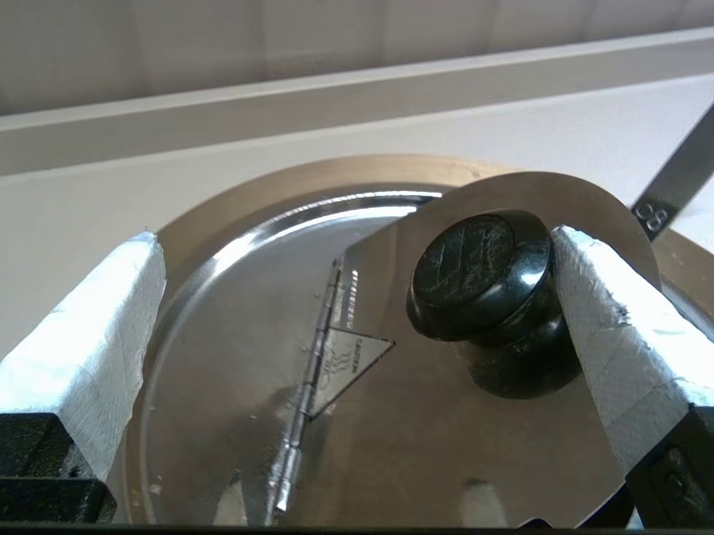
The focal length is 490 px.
Between pixel <206, 29> and pixel <136, 490>, the one closer to the camera is pixel <136, 490>.
The image puts pixel <69, 23> at a depth of 27.8cm.
The distance from the camera to pixel <205, 372> is 17.9cm.
The camera sees pixel <454, 177> at a depth of 25.5cm.
